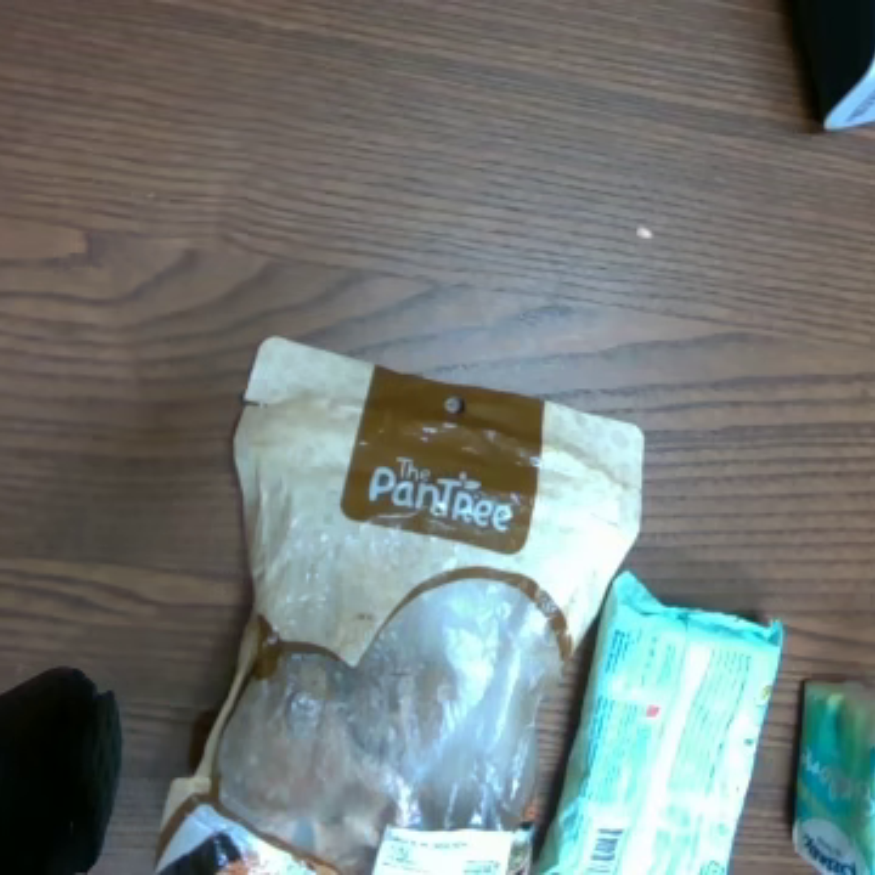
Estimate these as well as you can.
Drawing a vertical line through the PanTree snack pouch at (446, 497), how many of the teal packet at (684, 676) and the PanTree snack pouch at (446, 497) lie strictly to its left in the picture: one or none?
A: one
B: none

B

Suppose the camera faces due south. Is the PanTree snack pouch at (446, 497) on the east or west side of the teal packet at (684, 676)?
A: west
B: east

B

